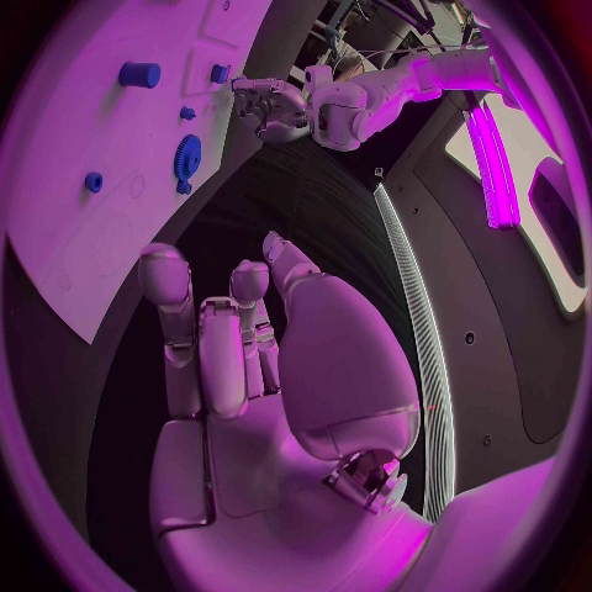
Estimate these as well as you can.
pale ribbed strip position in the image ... x=413, y=321
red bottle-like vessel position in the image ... Not found
